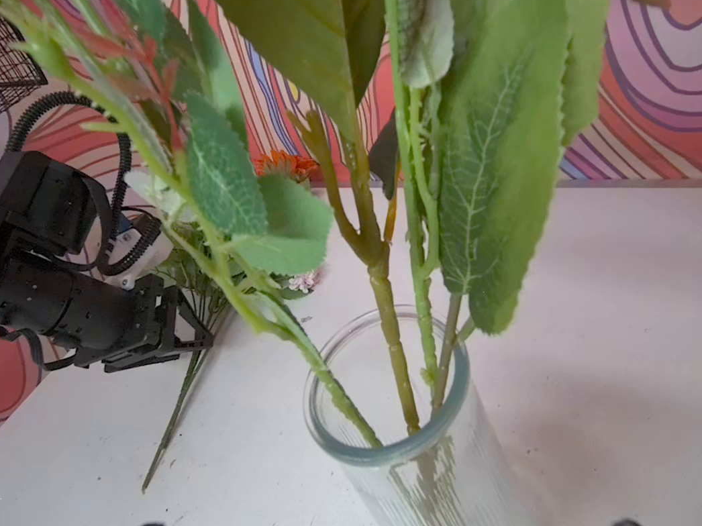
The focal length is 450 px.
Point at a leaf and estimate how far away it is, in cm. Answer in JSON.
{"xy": [289, 249], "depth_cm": 12.8}
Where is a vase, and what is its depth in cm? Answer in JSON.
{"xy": [437, 487], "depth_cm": 17.3}
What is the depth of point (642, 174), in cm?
50.5
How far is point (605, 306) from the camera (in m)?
0.40
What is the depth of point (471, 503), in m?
0.19
